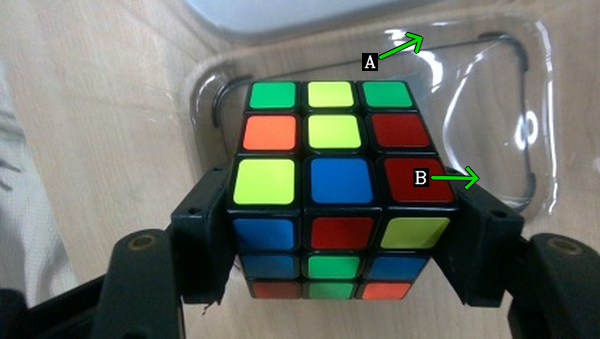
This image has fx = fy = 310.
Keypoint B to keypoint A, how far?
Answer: ~8.5 centimeters
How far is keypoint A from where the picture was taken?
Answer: ~16.3 centimeters
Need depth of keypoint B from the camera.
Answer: ~17.7 centimeters
